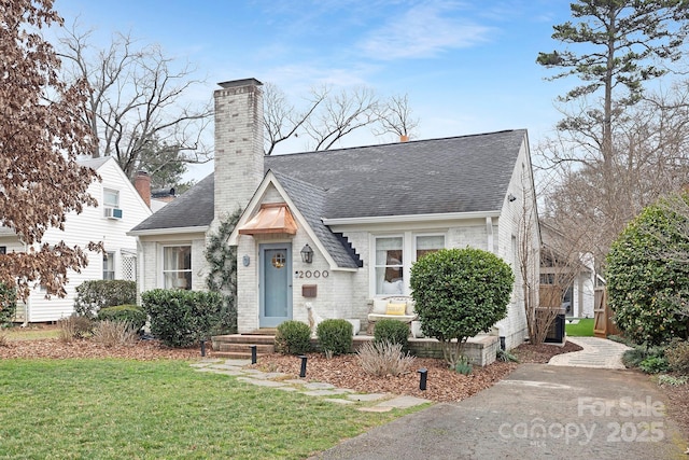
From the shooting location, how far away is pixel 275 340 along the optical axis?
13383 mm

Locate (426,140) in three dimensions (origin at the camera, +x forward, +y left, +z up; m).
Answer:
(18.83, -2.56, 2.77)

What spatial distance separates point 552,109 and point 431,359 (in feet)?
65.9

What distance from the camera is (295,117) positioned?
3853 cm

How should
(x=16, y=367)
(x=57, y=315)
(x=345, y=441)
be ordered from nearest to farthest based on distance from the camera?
(x=345, y=441) → (x=16, y=367) → (x=57, y=315)

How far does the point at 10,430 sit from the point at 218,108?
11629 mm

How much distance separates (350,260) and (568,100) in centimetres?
1828

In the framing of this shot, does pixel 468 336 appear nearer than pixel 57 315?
Yes

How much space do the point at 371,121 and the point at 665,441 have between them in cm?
3303

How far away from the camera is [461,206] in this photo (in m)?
13.9

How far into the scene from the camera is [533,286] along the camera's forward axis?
54.8ft

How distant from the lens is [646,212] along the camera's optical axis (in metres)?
12.2

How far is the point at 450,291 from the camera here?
1083 cm

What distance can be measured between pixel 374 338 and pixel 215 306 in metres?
4.65

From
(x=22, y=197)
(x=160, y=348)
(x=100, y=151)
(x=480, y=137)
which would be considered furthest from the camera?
(x=100, y=151)

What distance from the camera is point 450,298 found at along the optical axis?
35.4 feet

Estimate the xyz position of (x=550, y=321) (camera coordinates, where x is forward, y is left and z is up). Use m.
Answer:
(15.87, -5.39, -2.39)

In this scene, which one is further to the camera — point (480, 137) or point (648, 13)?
point (648, 13)

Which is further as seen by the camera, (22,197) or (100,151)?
(100,151)

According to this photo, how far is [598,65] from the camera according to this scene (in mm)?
27219

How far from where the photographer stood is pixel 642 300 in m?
11.7

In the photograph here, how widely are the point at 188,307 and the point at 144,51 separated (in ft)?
87.5

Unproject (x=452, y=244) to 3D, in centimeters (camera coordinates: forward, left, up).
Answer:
(1416, -253, -33)
